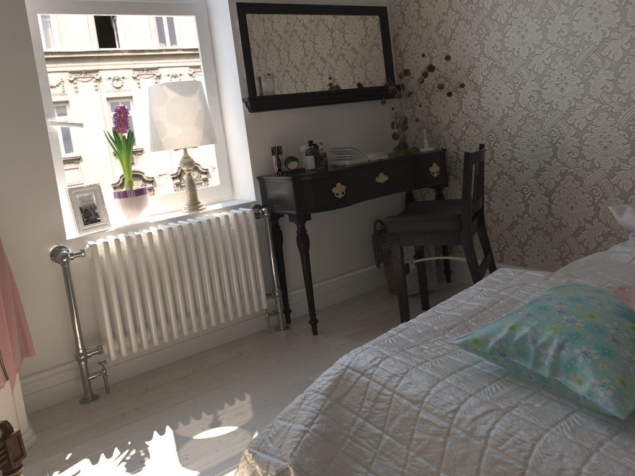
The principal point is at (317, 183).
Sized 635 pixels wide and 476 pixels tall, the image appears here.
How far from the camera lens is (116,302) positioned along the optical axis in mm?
2363

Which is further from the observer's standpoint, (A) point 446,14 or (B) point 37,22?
(A) point 446,14

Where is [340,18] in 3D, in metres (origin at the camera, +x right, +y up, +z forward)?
(0.13, 0.97, 3.24)

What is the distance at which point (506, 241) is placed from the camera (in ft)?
9.92

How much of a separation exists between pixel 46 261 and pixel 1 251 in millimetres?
363

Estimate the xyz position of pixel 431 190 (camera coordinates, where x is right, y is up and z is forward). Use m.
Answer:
(0.71, -0.05, 3.42)

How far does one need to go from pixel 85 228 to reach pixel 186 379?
821mm

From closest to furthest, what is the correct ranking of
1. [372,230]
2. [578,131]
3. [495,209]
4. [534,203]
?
[578,131] < [534,203] < [495,209] < [372,230]

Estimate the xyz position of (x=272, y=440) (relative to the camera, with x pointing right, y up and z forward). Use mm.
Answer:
(-106, -606, 1285)

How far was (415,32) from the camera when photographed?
3.32m

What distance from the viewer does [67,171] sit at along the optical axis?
8.64ft

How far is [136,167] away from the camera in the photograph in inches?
111

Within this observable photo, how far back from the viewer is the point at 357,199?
283 centimetres

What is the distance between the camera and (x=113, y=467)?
1.84 meters

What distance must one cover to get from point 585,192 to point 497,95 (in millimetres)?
679

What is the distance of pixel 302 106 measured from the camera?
3069mm

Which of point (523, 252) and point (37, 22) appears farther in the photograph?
point (523, 252)

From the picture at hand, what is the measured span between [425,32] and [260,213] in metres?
1.47

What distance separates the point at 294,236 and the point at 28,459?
1598mm

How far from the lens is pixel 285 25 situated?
302cm

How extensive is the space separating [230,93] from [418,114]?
1.19 meters

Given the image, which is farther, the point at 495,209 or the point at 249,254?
the point at 495,209

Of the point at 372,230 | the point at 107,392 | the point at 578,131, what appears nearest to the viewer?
the point at 107,392
